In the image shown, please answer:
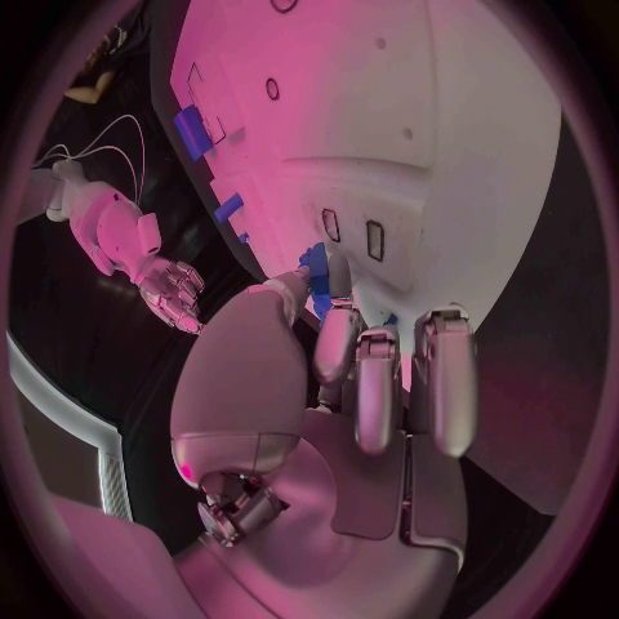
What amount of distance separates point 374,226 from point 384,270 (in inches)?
1.16

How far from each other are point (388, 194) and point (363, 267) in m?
0.058

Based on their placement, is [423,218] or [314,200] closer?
[423,218]

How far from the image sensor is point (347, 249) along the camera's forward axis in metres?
0.137

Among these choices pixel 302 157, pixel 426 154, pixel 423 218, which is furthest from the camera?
pixel 302 157

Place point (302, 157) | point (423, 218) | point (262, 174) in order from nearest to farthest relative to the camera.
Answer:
1. point (423, 218)
2. point (302, 157)
3. point (262, 174)

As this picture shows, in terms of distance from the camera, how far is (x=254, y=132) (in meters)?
0.112

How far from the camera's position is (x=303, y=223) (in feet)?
0.505

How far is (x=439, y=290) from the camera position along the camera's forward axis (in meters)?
0.097

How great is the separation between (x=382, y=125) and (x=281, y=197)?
0.109m

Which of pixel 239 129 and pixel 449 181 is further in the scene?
pixel 239 129

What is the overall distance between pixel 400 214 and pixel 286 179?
95 millimetres

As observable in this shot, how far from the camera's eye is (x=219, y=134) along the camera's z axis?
111 mm

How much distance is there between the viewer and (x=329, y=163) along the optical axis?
3.79 inches

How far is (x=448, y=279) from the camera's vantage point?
8.8cm

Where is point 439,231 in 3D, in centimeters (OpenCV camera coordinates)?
(6.7, -3.5, 7.7)

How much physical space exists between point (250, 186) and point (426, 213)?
17.6cm

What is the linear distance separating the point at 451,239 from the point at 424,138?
0.044 metres

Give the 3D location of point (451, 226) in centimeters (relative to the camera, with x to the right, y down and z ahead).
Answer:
(7.1, -3.5, 6.9)

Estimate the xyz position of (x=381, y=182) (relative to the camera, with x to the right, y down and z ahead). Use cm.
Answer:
(3.7, -5.8, 8.4)

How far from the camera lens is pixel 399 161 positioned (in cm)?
6.9

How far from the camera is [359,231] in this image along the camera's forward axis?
0.385 ft
